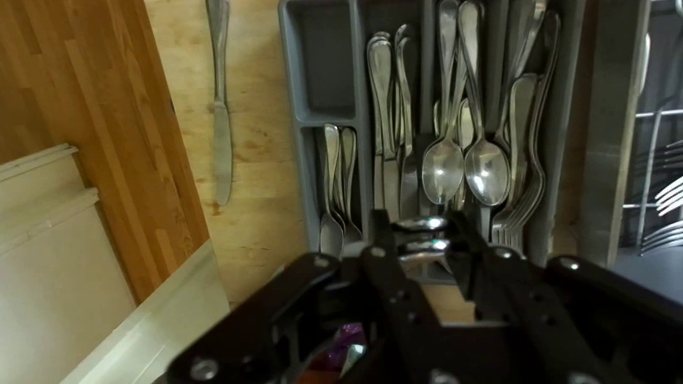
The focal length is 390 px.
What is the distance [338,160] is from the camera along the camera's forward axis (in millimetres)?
428

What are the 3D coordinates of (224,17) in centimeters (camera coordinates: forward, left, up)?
(41.0, 12.5, 18.5)

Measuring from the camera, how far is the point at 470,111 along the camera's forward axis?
390 mm

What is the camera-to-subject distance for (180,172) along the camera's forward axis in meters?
1.57

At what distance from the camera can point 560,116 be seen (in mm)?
347

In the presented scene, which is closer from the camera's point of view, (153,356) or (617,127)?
(617,127)

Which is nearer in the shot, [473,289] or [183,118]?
[473,289]

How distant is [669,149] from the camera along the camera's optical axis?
1.090 feet

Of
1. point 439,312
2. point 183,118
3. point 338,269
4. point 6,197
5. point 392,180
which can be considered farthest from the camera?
point 6,197

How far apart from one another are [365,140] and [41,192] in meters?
1.60

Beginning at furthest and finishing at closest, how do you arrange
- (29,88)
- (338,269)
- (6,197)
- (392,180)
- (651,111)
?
(29,88) → (6,197) → (392,180) → (651,111) → (338,269)

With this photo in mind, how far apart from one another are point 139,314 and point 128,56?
3.320ft

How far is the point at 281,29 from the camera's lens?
362 mm

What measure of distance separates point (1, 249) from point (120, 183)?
45.3 centimetres

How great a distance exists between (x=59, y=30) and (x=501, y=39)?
165.8cm

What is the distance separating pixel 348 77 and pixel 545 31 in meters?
0.19

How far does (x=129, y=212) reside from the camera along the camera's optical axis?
1.70 m

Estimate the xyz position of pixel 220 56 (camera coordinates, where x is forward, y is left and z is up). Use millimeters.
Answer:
(427, 136, 150)

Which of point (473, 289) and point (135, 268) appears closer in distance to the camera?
point (473, 289)

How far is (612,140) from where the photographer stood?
29.1cm

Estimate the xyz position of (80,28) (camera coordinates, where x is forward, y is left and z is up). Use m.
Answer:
(1.403, 0.946, 0.594)

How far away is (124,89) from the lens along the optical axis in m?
1.46

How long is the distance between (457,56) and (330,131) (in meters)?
0.14
